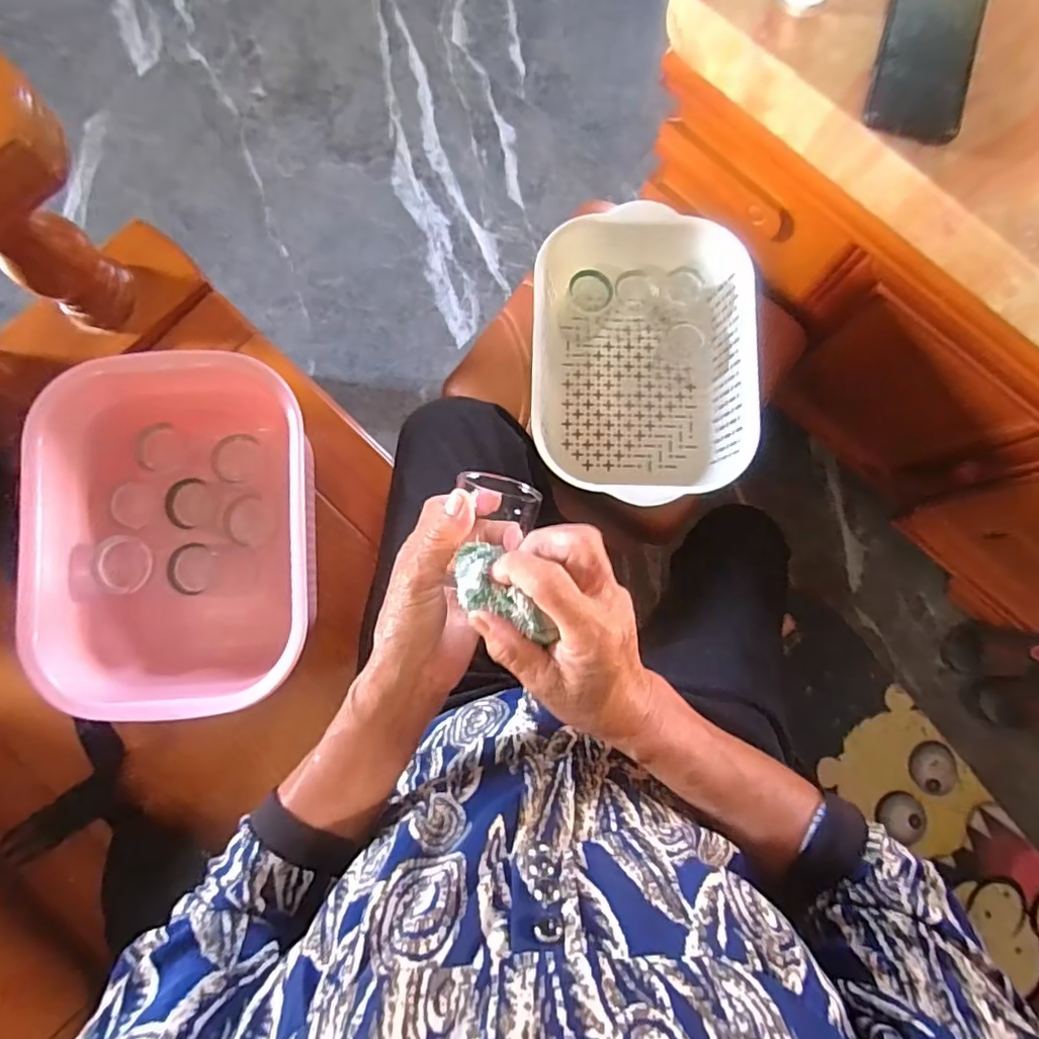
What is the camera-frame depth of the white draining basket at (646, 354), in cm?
61.6
